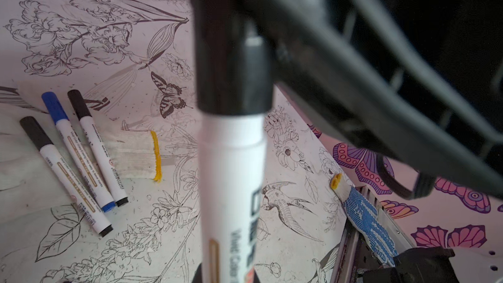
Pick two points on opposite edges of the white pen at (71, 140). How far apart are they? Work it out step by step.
True span: about 13.9 cm
Edge pixels: (44, 92), (110, 209)
Apparent span = sqrt((110 - 44)^2 + (209 - 92)^2) = 134 px
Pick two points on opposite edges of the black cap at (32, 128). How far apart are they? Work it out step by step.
True span: about 3.3 cm
Edge pixels: (25, 117), (44, 145)
Apparent span = sqrt((44 - 25)^2 + (145 - 117)^2) = 34 px
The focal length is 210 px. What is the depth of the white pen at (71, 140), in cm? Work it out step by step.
Depth = focal length * true span / apparent span = 210 * 13.9 / 134 = 21.8 cm
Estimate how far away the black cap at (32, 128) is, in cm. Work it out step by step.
Depth = focal length * true span / apparent span = 210 * 3.3 / 34 = 20.4 cm
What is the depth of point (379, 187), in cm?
60.7
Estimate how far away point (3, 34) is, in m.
0.259
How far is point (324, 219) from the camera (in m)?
0.440
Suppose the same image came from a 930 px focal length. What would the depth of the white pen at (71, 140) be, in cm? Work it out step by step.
Depth = focal length * true span / apparent span = 930 * 13.9 / 134 = 96.5 cm
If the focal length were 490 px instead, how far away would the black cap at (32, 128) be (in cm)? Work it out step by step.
Depth = focal length * true span / apparent span = 490 * 3.3 / 34 = 47.6 cm
